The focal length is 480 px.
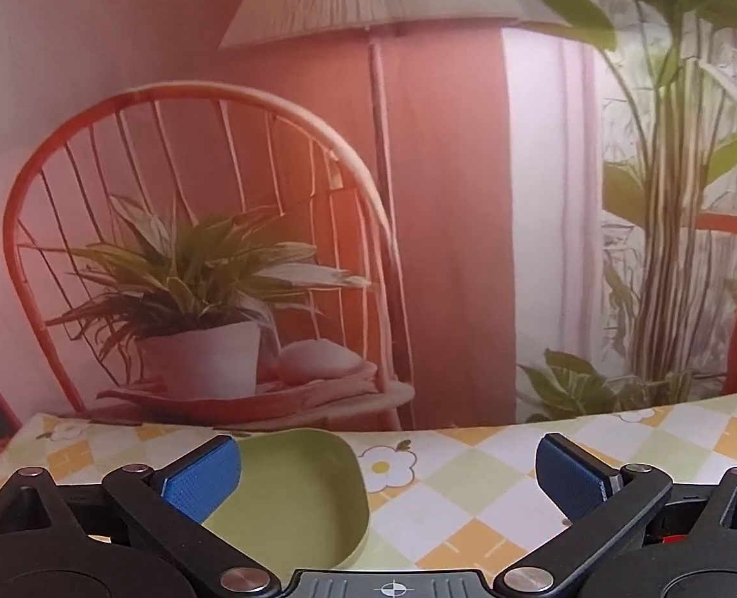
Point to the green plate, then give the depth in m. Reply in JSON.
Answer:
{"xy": [308, 495], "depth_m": 0.351}

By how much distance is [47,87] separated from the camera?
33.0 centimetres

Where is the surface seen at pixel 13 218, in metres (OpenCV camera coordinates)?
(-0.359, -0.087, 0.385)

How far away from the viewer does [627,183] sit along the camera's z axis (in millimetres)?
412

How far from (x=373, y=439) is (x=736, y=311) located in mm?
447

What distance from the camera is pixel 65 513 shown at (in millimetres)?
64

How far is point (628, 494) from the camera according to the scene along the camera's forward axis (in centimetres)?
7.4

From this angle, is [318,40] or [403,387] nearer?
[318,40]

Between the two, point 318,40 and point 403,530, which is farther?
point 318,40

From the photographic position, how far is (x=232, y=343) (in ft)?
1.611

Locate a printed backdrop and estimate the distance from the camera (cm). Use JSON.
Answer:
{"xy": [216, 69], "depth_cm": 34.8}

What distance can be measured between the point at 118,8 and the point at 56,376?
0.424 m

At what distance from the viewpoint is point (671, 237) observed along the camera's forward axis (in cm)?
42.9

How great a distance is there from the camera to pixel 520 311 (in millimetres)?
475

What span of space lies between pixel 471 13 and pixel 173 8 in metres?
0.242

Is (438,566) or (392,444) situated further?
(392,444)

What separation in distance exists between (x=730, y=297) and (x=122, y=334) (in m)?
0.691

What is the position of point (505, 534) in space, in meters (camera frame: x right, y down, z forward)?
(0.092, 0.159, 0.289)

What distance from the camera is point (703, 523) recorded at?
58 mm
